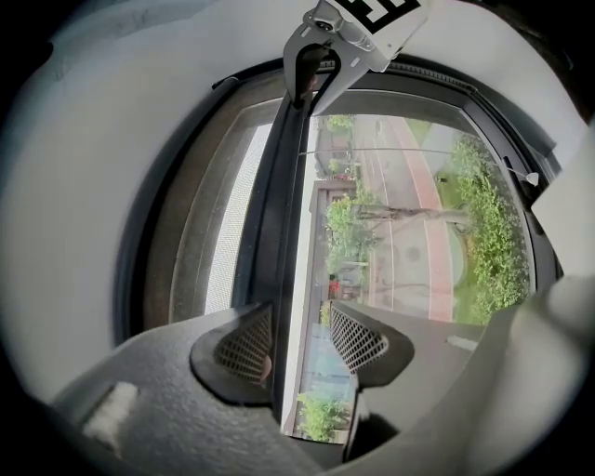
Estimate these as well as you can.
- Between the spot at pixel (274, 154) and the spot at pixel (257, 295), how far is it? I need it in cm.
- 12.5 cm
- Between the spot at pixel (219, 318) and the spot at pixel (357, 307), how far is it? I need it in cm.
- 9.4 cm
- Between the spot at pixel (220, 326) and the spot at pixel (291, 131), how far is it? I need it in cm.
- 18.3 cm
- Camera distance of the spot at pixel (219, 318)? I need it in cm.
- 6.8 cm
